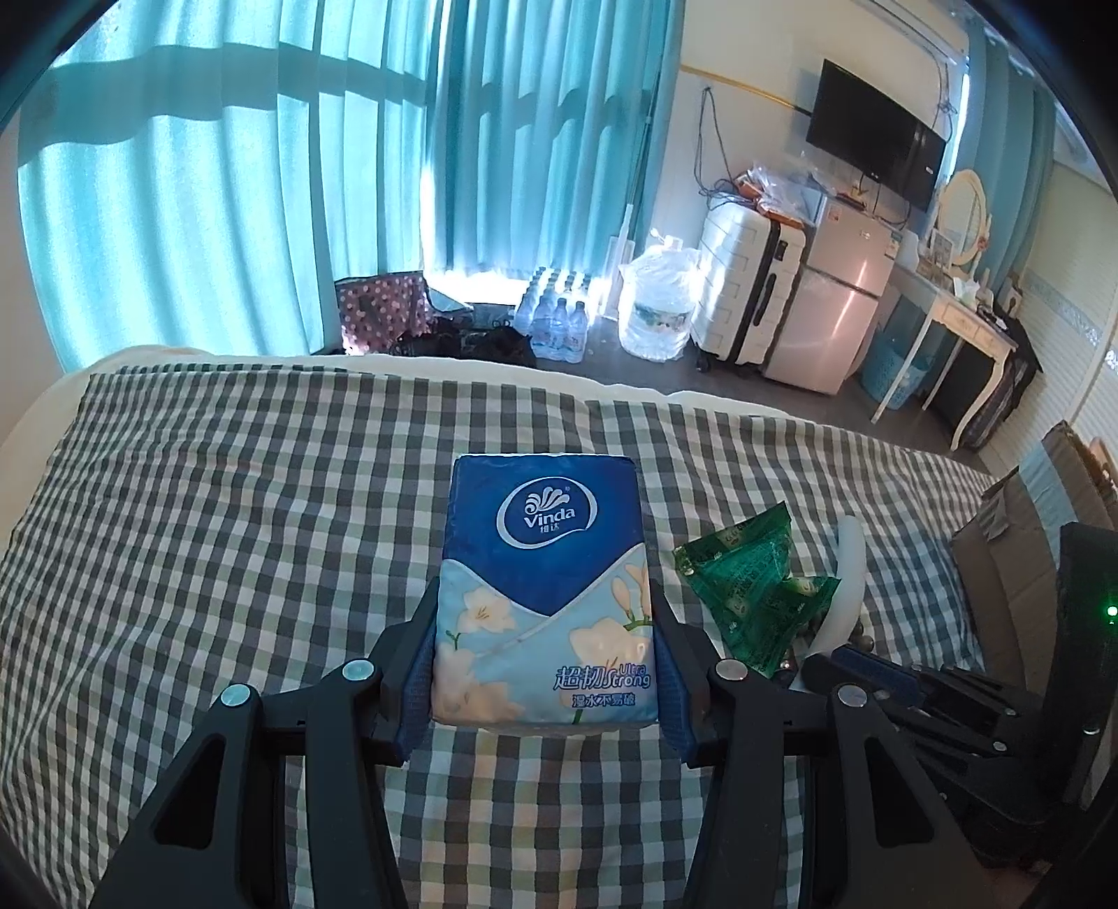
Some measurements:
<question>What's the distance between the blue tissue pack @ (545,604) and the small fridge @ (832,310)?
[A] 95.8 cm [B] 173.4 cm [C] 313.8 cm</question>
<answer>B</answer>
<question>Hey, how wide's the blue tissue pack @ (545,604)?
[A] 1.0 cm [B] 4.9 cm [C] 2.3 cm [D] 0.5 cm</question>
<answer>B</answer>
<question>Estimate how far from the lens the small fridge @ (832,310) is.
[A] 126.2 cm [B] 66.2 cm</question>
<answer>A</answer>
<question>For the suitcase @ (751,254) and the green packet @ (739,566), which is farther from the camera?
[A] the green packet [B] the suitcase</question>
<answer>B</answer>
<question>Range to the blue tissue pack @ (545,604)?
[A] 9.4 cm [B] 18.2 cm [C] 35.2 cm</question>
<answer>A</answer>
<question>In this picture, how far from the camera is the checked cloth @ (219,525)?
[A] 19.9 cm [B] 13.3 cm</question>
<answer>A</answer>
